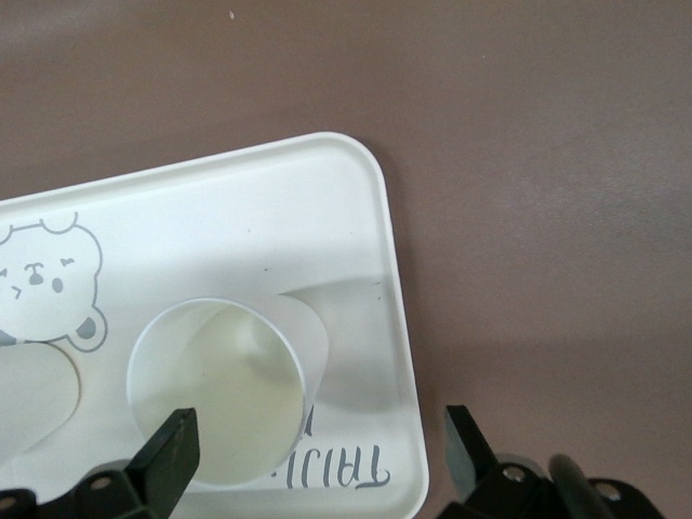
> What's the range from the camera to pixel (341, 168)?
Around 231 millimetres
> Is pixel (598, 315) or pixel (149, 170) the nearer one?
Pixel (598, 315)
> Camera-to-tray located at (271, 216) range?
Around 242 millimetres
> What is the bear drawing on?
The tray
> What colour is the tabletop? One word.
Brown
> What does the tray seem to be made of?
White plastic
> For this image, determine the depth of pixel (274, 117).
Around 242 millimetres
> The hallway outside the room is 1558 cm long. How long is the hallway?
1558 cm
